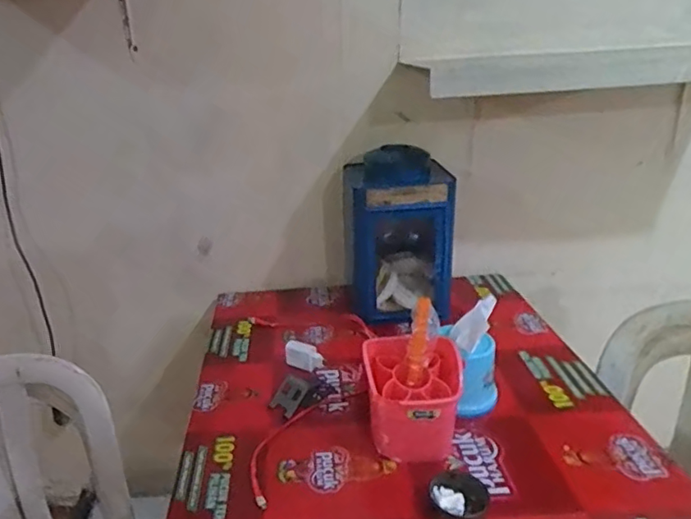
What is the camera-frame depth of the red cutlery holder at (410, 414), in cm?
93.8
